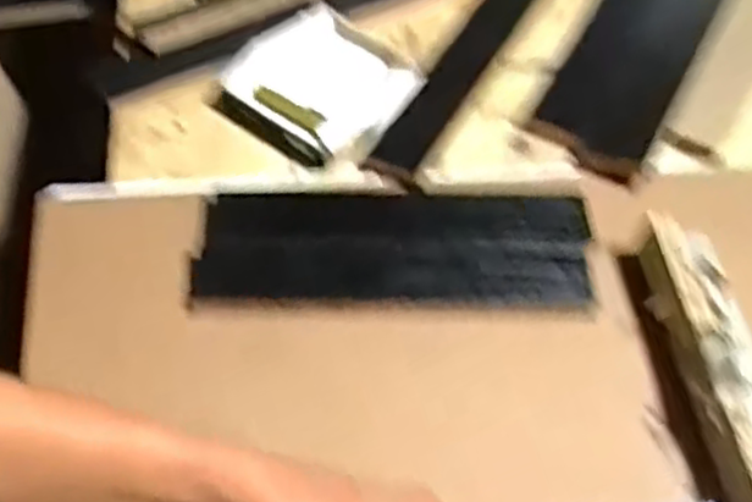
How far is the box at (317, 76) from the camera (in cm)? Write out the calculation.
Edges: (249, 41), (381, 136)
Physical size ~ 14.0 cm
Size in the image = sqrt((381 - 249)**2 + (136 - 41)**2) = 163 px
Focal length ~ 890 px
Depth = focal length * physical size / size in the image = 890 * 14.0 / 163 = 76.4 cm
